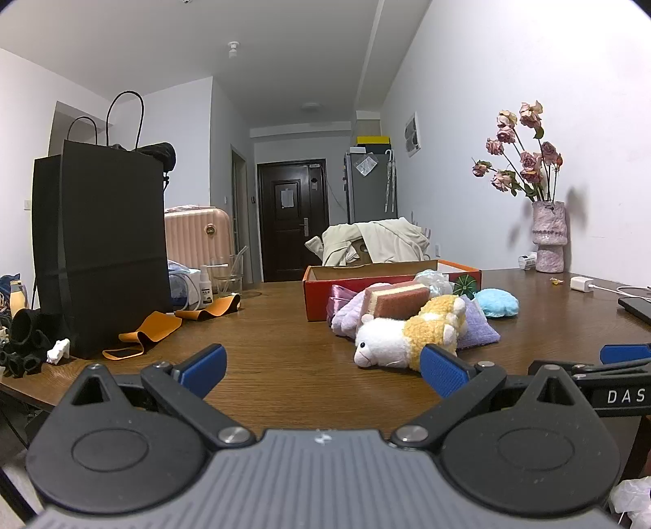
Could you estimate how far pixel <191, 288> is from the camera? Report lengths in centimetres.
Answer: 67 centimetres.
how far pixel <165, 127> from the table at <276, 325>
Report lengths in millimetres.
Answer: 3260 millimetres.
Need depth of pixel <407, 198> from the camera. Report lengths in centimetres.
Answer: 290 centimetres.
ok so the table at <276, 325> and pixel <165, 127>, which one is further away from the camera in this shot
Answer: Pixel <165, 127>.
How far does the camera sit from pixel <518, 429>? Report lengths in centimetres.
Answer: 5 centimetres.
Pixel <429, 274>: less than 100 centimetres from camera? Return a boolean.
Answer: True
